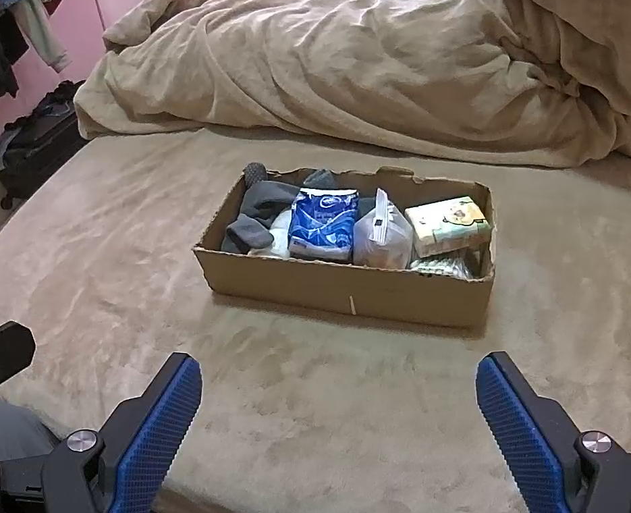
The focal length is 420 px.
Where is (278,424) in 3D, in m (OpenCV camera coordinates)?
(-0.031, 0.134, 0.312)

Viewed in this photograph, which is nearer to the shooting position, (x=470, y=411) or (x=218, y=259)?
(x=470, y=411)

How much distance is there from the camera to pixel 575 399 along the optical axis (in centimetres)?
27.2

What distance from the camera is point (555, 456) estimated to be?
0.071 metres

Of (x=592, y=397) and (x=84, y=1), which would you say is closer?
(x=592, y=397)

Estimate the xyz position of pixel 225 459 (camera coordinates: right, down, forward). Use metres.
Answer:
(-0.074, 0.163, 0.301)

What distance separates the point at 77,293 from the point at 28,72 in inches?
65.79

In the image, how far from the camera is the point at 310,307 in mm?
375

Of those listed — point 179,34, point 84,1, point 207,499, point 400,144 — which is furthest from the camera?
point 84,1

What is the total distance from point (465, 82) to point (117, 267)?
478 mm

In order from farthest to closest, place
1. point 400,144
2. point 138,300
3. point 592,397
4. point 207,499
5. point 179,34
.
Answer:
point 179,34 > point 400,144 > point 138,300 > point 207,499 > point 592,397

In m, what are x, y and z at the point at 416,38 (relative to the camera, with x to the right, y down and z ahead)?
(0.125, -0.277, 0.464)

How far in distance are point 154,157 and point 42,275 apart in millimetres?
276

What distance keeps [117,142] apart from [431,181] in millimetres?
624

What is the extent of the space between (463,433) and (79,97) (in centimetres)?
90.3

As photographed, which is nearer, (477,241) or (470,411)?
(470,411)

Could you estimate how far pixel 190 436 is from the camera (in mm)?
315

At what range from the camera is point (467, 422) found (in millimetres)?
285

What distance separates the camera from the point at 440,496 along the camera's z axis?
0.840 feet

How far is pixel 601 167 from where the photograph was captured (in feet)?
1.556

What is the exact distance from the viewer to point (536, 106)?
46.6 cm

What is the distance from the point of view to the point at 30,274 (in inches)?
18.91

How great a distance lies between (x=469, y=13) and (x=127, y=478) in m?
0.546
